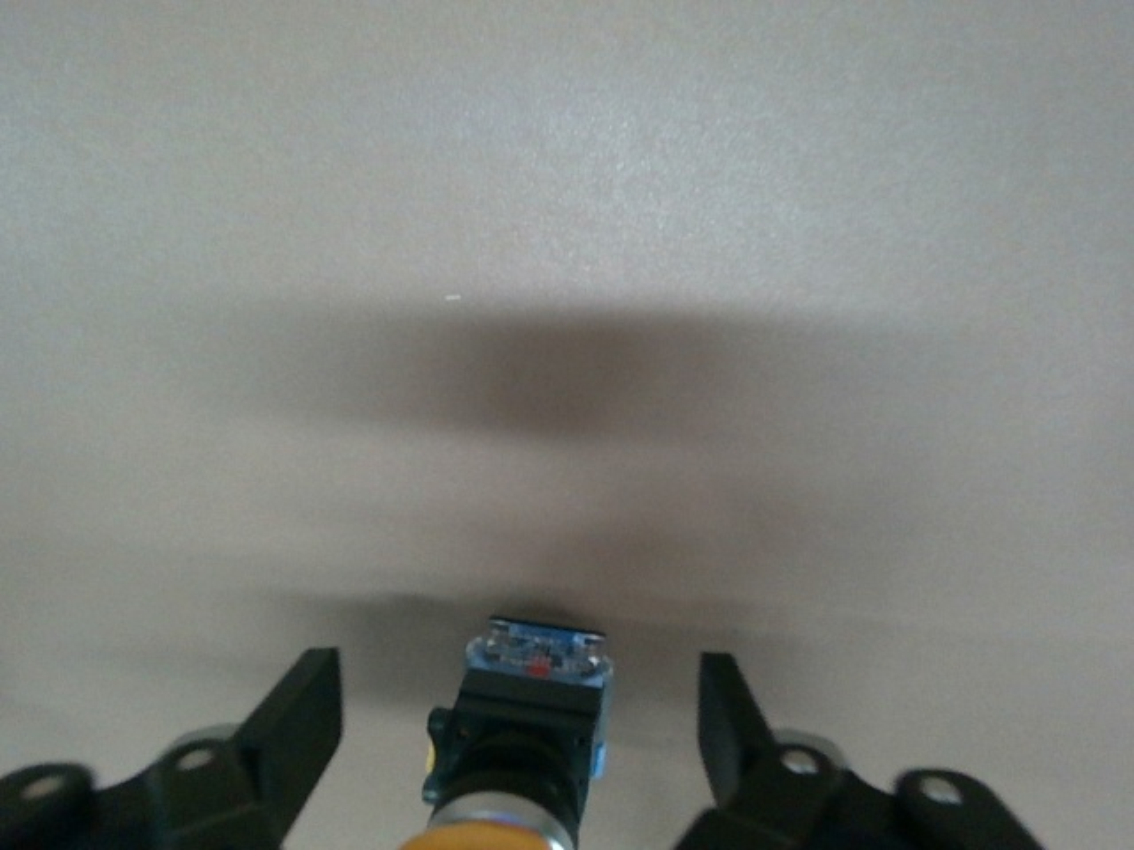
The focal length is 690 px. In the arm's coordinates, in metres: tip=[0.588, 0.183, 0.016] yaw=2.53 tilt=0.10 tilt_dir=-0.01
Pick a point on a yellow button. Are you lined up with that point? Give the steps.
Yellow button: pixel (525, 744)
Going straight down, the gripper lands at: (526, 677)
Offset right in the image ~ 0.003 m
Offset up in the image ~ -0.002 m
Image right, in the arm's axes = (cos(yaw), sin(yaw)) = (cos(2.53), sin(2.53)) = (-0.819, 0.574)
Image up, in the arm's axes = (-sin(yaw), cos(yaw)) = (-0.574, -0.819)
Move = offset right * image right + offset up * image up = 0.003 * (-0.819, 0.574) + (-0.002) * (-0.574, -0.819) = (-0.001, 0.003) m
Goal = tip + move = (0.588, 0.183) + (-0.001, 0.003) = (0.587, 0.186) m
Distance to move = sqrt((-0.001)**2 + 0.003**2) = 0.003 m
Lined up (within 0.02 m)? 0.003 < 0.02, so yes
